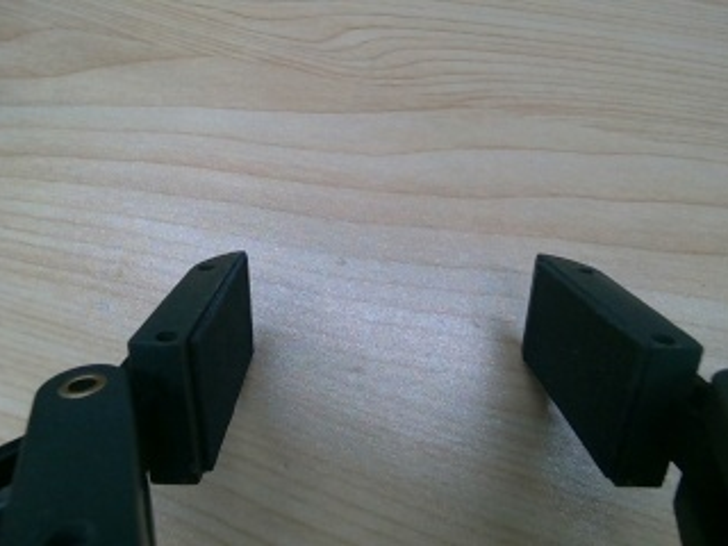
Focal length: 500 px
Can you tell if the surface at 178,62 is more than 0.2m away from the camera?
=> No.
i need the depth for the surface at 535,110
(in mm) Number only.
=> 143
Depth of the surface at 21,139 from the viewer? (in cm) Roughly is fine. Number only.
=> 13
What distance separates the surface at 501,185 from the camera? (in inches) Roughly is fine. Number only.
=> 5
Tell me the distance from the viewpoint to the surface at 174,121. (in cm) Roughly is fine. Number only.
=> 14
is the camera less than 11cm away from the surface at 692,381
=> Yes.
